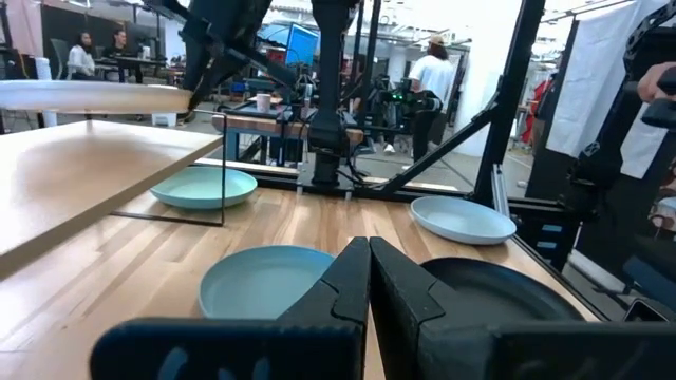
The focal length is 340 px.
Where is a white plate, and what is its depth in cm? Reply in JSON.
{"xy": [456, 217], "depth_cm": 71.5}
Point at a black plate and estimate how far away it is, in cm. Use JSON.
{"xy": [508, 297], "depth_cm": 44.5}
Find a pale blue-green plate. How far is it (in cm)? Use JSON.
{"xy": [198, 190], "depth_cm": 66.3}
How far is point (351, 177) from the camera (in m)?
0.799
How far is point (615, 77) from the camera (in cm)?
228.6
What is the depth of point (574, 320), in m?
0.382
